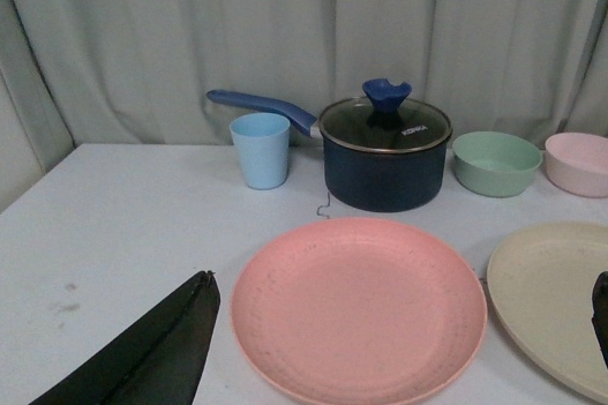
[request] Relative to my fingertips, how far to the side is the pink plate at (360,313) (millimetres)?
[reply] 2 left
[request] in gripper frame, up/down to the pink plate at (360,313) (millimetres)?
[reply] 255 down
[request] What's the range from the camera to the pink plate at (360,313) (millimetres)? Just the number.
[reply] 431
